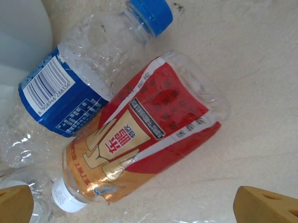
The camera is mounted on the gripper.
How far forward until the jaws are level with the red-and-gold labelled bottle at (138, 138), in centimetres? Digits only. 2.7
